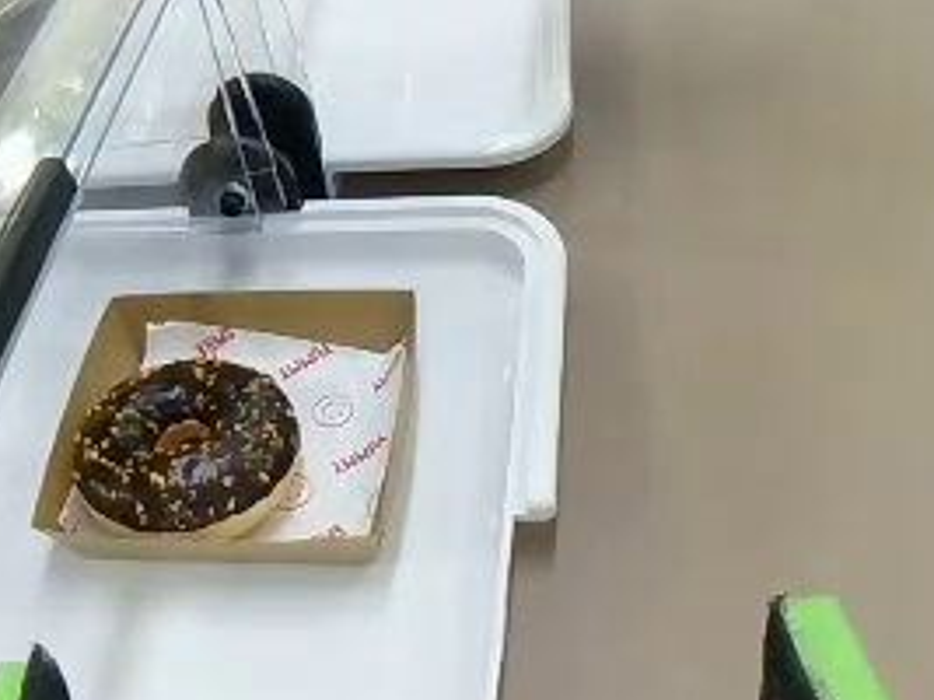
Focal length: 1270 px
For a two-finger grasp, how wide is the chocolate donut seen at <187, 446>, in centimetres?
9.2 centimetres
